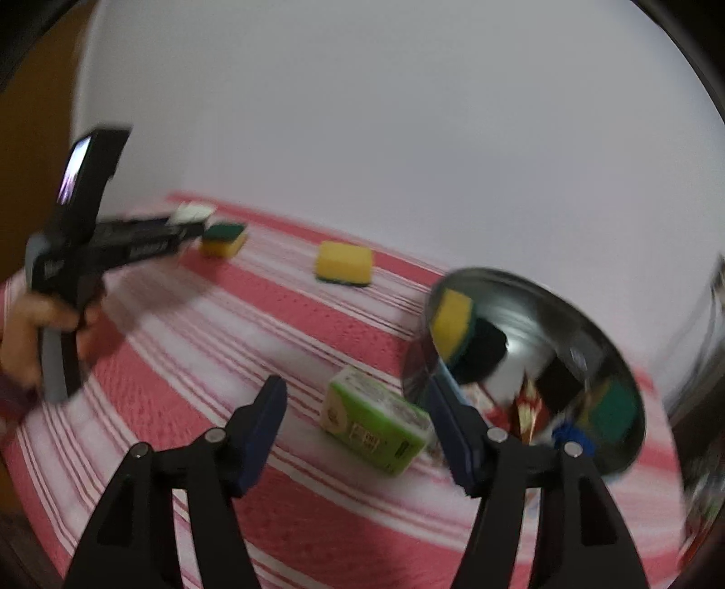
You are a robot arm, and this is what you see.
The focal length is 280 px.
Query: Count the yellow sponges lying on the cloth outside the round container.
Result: There are two yellow sponges on the cloth outside the container.
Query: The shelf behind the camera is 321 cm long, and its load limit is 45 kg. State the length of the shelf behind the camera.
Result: The shelf behind the camera is 321 cm long.
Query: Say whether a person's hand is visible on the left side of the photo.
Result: Yes, a hand is visible.
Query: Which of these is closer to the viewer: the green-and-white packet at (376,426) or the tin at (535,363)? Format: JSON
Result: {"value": "green-and-white packet"}
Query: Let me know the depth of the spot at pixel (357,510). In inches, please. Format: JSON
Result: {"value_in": 5.8}
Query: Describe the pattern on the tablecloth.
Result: Red and white stripes
